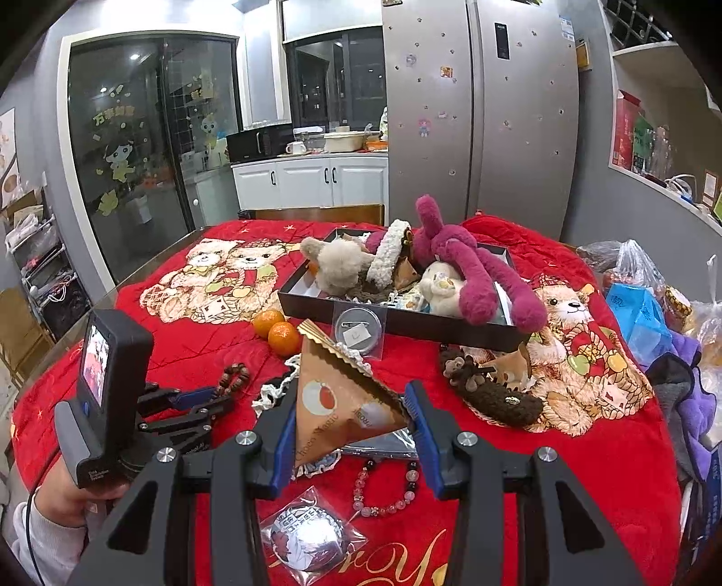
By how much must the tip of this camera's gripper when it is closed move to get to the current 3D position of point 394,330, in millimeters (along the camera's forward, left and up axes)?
(196, -45, 14)

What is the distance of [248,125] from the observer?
192.2 centimetres

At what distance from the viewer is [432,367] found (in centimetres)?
28.7

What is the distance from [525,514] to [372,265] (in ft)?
1.117

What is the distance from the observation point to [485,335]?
11.33 inches

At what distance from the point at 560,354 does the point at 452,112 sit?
45.08 inches

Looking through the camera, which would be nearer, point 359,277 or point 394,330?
point 394,330

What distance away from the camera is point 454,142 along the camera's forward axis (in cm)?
101.6

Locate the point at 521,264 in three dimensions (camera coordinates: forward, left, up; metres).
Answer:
(0.429, -0.298, 0.084)

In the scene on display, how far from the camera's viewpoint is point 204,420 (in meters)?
0.199

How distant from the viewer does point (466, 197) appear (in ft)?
3.810

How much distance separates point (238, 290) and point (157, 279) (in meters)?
0.234

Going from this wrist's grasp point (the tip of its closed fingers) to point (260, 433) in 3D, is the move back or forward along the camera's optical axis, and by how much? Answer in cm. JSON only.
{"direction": "back", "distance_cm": 5.2}

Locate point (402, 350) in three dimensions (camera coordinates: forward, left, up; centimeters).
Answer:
(31.0, -5.3, -4.5)

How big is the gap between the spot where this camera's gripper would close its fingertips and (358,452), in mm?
115

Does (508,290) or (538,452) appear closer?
(538,452)

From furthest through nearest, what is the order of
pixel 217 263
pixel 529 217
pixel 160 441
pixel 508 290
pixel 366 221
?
pixel 529 217
pixel 366 221
pixel 217 263
pixel 508 290
pixel 160 441

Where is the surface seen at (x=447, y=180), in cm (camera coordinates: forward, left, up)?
(114.3, -42.9, 61.5)

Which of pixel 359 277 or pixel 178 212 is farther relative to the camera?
pixel 178 212

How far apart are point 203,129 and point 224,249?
6.088ft

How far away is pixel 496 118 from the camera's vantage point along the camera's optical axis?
2.855 ft

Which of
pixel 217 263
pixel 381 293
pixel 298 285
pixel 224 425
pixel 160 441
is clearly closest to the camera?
pixel 160 441

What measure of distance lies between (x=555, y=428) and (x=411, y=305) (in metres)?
0.223

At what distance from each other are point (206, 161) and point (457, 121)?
2112mm

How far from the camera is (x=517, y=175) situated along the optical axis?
0.990 m

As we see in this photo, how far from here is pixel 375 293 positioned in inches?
14.81

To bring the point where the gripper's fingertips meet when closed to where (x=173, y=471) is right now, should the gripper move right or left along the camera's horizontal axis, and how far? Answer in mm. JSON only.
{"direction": "left", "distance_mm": 50}
